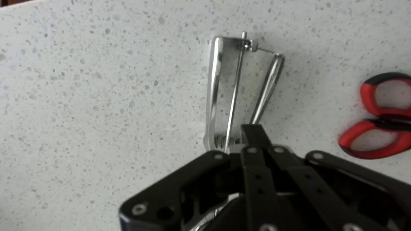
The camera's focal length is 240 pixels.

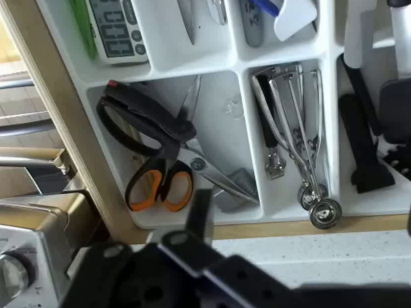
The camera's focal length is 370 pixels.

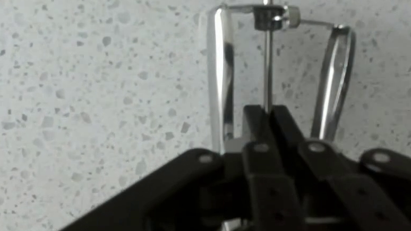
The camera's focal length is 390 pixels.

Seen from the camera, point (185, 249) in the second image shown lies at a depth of 110 mm.
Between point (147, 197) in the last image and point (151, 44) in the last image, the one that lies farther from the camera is point (151, 44) in the last image.
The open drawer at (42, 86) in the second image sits 395 mm from the camera.
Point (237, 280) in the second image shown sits 88 mm from the camera.
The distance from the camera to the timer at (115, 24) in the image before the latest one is 417 mm.
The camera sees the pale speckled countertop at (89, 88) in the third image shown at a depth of 168 mm.
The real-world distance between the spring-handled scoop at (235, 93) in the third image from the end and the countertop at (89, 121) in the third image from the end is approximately 127 mm.
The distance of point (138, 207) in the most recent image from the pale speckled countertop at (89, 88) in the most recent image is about 83 mm.
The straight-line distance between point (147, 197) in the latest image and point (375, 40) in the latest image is 135 mm.
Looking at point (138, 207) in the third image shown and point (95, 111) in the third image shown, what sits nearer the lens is point (138, 207) in the third image shown.
